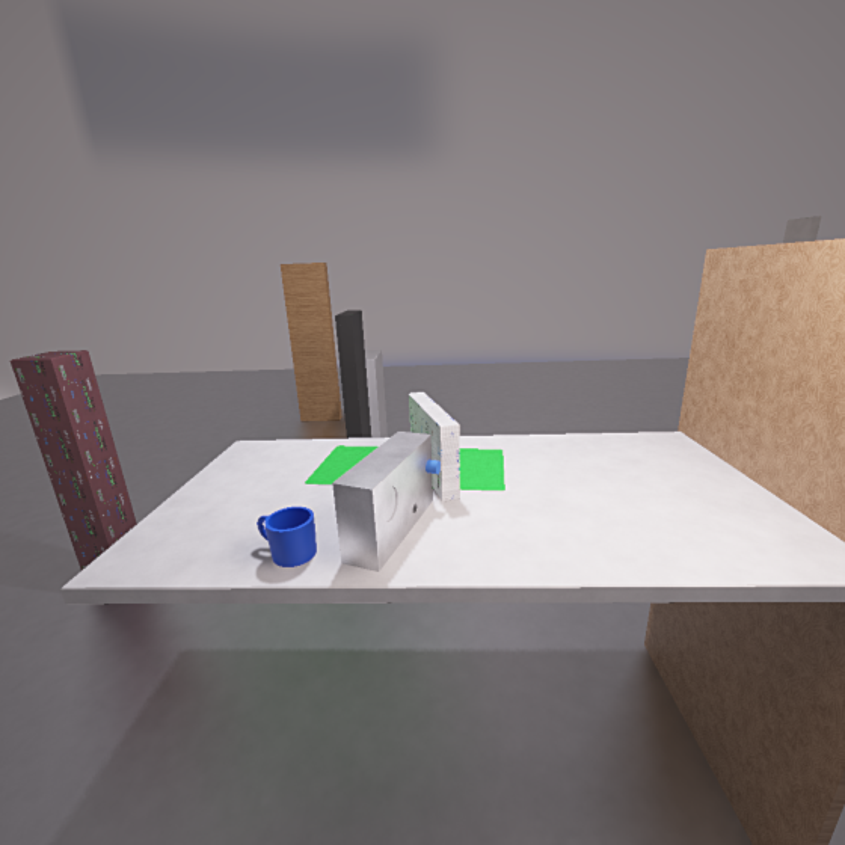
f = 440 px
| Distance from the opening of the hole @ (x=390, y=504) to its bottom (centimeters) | 0.4 |
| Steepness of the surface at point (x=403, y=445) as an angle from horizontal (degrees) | 1 |
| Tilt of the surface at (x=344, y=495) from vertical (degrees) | 0 |
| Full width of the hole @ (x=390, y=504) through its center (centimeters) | 5.2 |
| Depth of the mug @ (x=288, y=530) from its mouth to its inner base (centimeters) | 5.9 |
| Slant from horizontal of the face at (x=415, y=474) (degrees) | 90 |
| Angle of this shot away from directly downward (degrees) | 71 |
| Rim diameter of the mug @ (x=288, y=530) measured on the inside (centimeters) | 6.1 |
